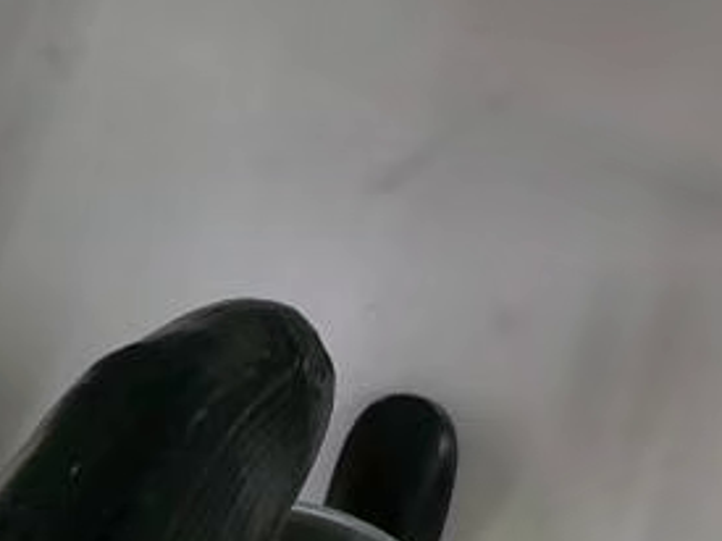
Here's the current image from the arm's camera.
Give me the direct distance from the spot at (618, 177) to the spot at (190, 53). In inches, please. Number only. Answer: 10.6
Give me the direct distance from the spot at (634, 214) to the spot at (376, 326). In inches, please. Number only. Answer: 6.7
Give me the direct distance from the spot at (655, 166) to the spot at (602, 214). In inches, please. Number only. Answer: 1.8
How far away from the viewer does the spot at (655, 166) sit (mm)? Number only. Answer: 633
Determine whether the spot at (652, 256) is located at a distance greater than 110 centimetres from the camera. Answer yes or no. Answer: no
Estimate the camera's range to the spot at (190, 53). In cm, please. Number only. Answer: 65.8
